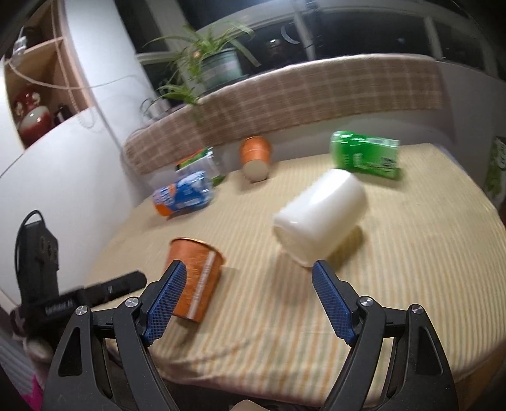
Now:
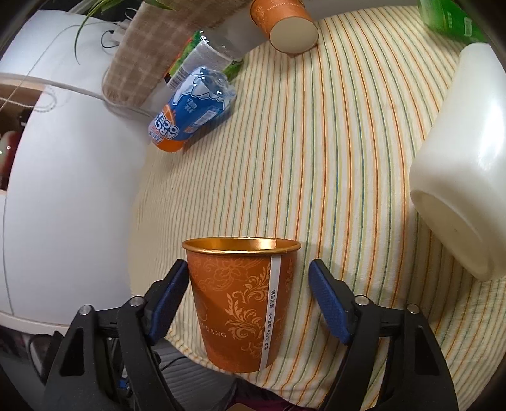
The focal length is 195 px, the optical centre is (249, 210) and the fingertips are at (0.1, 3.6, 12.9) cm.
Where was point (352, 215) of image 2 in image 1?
[253, 255]
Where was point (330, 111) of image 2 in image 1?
[258, 213]
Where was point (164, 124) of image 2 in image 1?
[166, 194]
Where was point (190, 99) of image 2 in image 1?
[189, 187]
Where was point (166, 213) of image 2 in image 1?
[141, 252]
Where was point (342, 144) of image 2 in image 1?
[257, 227]
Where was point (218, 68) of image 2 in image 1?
[210, 176]
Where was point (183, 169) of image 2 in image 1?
[164, 229]
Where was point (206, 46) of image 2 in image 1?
[208, 160]
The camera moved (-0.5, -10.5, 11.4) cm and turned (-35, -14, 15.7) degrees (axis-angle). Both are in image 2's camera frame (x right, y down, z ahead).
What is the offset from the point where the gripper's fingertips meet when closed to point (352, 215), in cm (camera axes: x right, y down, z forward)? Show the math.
Same point in image 1: (253, 255)
Lens distortion: large, but it has little effect on this depth
Without the rotation = (253, 255) rotated by (35, 14, -15.7) degrees = (300, 121)
Parallax in y = 121 - 215 = -94 px
Pixels from centre = 121 - 210 = -89 px
Depth = (focal length * move down - pixels from centre * move ahead) / parallax = (195 * (-10.5) - (-89) * 11.4) / (-94) = (-2047.5 - (-1014.6)) / (-94) = -1032.9 / (-94) = 11.0 cm
Right of the camera ≈ 6.4 cm
Down from the camera ≈ 0.3 cm
Offset = (right, down, depth) - fingertips = (6.4, 0.3, 11.0) - (0.1, 3.6, 12.9) = (6.3, -3.3, -1.9) cm
Would closing now pinch that exact spot? no
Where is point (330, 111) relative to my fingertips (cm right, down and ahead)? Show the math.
Same point in image 1: (258, 213)
Lens distortion: too large to triangulate
Depth ≈ 12.9 cm
Right of the camera ≈ 6.4 cm
Down from the camera ≈ -7.8 cm
Offset = (right, down, depth) - fingertips = (6.4, -7.8, 12.9) - (0.1, 3.6, 12.9) = (6.3, -11.4, 0.0) cm
Would closing now pinch that exact spot? no
